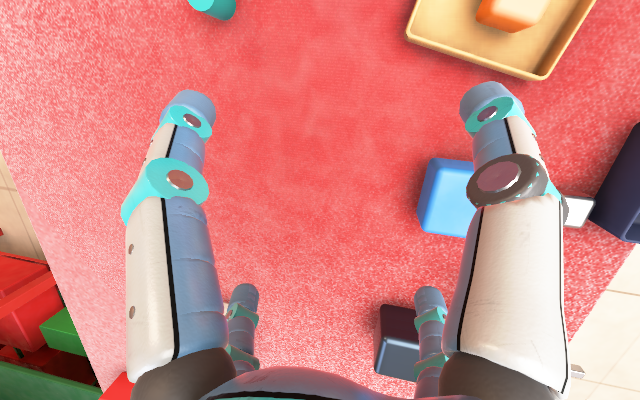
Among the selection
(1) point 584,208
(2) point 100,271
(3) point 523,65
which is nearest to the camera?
(3) point 523,65

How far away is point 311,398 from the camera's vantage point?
0.029 metres

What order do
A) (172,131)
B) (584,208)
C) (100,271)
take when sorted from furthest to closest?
(100,271) > (584,208) > (172,131)

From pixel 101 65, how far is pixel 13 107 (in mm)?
213

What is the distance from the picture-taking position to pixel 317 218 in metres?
0.436

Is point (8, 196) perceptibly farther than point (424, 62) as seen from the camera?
Yes

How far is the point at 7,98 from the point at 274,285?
56.3 centimetres

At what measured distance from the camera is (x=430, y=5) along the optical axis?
296mm

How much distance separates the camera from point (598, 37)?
285 millimetres

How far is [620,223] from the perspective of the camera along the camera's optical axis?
1.007 ft

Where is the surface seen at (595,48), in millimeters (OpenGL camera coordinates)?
(301, 166, -289)

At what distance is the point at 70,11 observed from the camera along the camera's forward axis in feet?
1.233

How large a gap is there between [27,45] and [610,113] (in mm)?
808

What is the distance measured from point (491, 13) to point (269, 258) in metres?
0.451

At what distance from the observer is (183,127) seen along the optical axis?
0.252 ft

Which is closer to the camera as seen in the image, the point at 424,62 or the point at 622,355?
the point at 424,62

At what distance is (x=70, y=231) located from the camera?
0.555 m

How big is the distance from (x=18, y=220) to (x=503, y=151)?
2681mm

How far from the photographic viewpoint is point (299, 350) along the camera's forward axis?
0.572 m

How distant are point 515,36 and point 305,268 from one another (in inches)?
17.05

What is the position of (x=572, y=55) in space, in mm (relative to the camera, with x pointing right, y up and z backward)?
(281, 161, -295)

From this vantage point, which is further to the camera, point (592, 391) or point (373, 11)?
point (592, 391)

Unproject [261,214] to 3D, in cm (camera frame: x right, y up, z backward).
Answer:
(-10.0, -2.5, -45.2)
